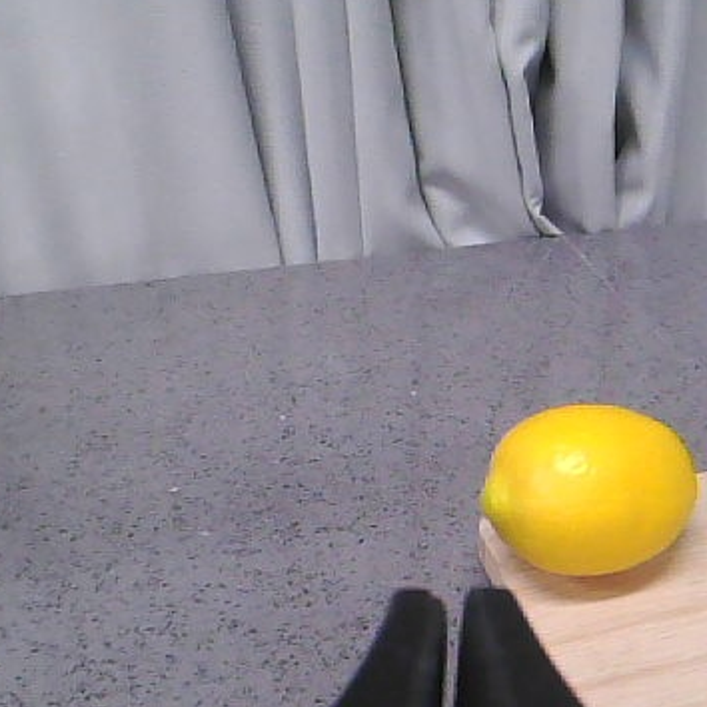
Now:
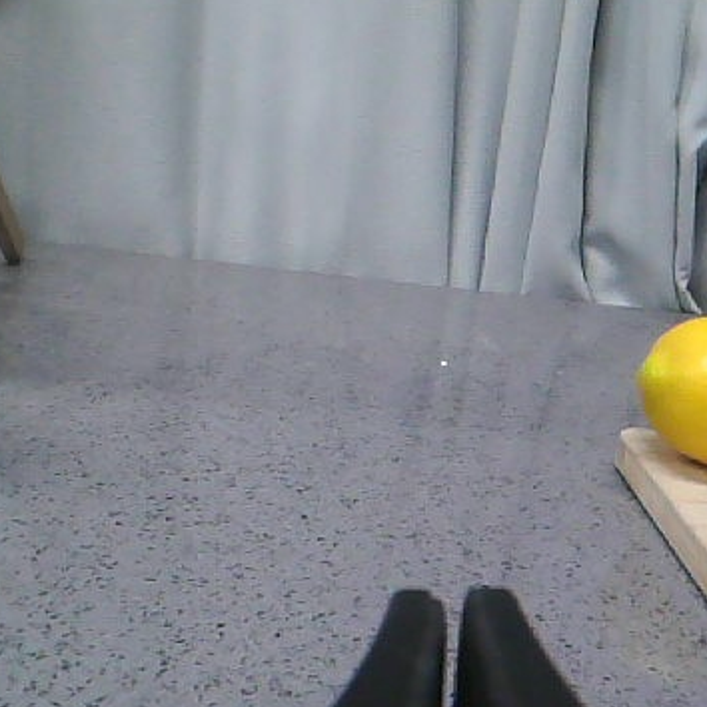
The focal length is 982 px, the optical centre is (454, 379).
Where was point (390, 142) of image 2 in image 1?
[174, 124]
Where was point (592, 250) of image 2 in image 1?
[433, 190]
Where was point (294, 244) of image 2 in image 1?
[96, 255]
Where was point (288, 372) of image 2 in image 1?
[103, 492]
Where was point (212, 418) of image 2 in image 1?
[15, 613]
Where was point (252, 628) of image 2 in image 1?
out of view
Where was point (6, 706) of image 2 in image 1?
out of view
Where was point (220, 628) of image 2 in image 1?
out of view
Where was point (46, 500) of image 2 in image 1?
out of view
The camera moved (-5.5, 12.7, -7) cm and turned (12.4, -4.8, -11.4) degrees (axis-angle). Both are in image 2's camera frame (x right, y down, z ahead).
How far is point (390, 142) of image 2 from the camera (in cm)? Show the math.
Same point in image 1: (174, 124)
Lens distortion: small
Without the rotation = (174, 124) rotated by (-12.4, 4.8, 11.4) degrees = (301, 304)
Shift in y = 304 − 142 = 162 px
Pixels from centre = 304 − 379 = -75 px
Depth = (focal length × move down − pixels from centre × move ahead) ÷ shift = (982 × 12.7 − (-75) × (-7)) ÷ 162 = (12471.4 − 525) ÷ 162 = 11946.4 ÷ 162 = 73.7 cm
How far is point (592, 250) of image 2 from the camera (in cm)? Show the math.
Same point in image 1: (433, 190)
Lens distortion: small
Without the rotation = (433, 190) rotated by (-12.4, 4.8, 11.4) degrees = (531, 411)
Shift in y = 411 − 250 = 161 px
Pixels from centre = 411 − 379 = 32 px
Depth = (focal length × move down − pixels from centre × move ahead) ÷ shift = (982 × 12.7 − 32 × (-7)) ÷ 161 = (12471.4 − (-224)) ÷ 161 = 12695.4 ÷ 161 = 78.9 cm
